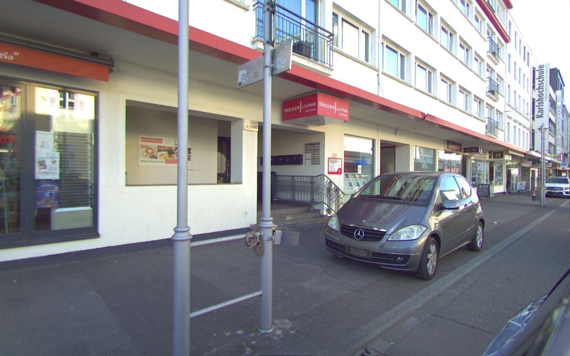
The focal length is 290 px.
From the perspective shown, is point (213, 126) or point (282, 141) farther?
point (282, 141)

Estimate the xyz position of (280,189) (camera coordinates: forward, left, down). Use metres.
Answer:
(10.42, 0.03, 0.51)

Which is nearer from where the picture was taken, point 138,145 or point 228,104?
point 228,104

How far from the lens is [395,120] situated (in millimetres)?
10764

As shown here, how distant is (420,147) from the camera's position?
51.8ft

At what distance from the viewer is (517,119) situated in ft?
92.4

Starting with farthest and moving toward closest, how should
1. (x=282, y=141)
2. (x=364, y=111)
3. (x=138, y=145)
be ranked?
(x=282, y=141)
(x=364, y=111)
(x=138, y=145)

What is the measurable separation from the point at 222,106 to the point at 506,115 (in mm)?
27905

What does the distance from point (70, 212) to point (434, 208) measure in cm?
583

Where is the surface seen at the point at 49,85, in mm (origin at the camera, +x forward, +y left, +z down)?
(4586, 3604, -1332)

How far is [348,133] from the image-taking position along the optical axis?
992 cm

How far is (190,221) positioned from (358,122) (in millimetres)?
6703

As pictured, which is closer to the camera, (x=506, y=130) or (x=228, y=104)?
(x=228, y=104)

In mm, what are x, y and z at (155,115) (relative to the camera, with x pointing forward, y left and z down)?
(7624, 3248, -1476)

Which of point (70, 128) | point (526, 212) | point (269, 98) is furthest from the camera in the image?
point (526, 212)

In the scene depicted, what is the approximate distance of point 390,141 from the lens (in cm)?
1257

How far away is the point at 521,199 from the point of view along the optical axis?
63.0 ft

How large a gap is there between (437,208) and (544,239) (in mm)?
4748

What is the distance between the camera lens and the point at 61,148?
483cm

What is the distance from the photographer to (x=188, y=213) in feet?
19.9

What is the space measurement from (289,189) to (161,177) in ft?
14.0

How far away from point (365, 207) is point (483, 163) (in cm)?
2096

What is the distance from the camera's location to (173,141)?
7.92 m
